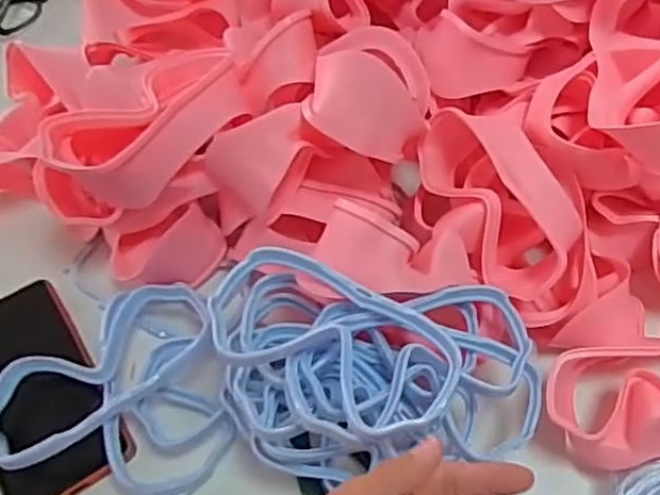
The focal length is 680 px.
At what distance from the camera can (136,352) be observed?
1.760 feet

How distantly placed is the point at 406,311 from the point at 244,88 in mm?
228

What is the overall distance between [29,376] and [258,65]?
0.27 m

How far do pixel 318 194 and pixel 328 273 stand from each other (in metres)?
0.11

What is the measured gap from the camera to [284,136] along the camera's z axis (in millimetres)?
480

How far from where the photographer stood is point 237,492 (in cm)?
65.2

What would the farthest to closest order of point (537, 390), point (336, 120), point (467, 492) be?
point (336, 120) > point (537, 390) > point (467, 492)

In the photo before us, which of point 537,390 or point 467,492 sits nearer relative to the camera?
point 467,492

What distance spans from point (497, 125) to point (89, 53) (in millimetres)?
364

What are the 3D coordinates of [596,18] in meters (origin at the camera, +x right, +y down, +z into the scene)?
(0.197, -0.171, 0.467)

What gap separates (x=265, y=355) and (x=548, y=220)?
0.647 ft

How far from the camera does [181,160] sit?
1.680ft

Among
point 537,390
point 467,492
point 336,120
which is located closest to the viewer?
point 467,492

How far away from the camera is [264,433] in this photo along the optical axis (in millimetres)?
425

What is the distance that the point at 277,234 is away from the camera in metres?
0.51

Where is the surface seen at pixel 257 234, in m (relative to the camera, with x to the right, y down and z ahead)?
(-0.048, -0.010, 0.520)

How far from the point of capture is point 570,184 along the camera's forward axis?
0.46 meters

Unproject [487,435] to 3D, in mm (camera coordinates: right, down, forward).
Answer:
(110, 131, 463)

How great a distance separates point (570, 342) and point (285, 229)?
0.726 ft

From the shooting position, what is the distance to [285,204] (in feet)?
1.68

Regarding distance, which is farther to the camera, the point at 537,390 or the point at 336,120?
the point at 336,120

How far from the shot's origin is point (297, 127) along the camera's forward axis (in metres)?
0.48

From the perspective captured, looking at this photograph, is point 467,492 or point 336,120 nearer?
point 467,492
